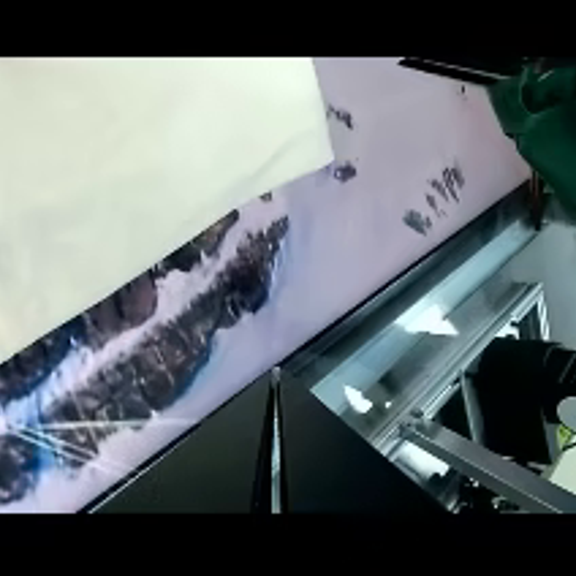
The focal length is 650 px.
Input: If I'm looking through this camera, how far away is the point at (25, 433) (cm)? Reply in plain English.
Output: Looking through the camera, the point at (25, 433) is about 40.6 centimetres away.
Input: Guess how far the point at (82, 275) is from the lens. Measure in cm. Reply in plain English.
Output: Relative to the camera, the point at (82, 275) sits at a depth of 43.6 centimetres.
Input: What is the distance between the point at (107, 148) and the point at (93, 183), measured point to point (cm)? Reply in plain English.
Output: From the point at (107, 148) to the point at (93, 183) it is 2.8 centimetres.
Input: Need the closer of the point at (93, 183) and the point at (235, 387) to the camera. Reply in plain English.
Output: Of the point at (93, 183) and the point at (235, 387), the shallower in depth is the point at (93, 183).
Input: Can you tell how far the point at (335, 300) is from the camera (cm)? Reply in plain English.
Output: Relative to the camera, the point at (335, 300) sits at a depth of 63.3 centimetres.
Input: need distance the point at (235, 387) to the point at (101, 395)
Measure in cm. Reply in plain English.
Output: The distance of the point at (235, 387) from the point at (101, 395) is about 12.4 centimetres.
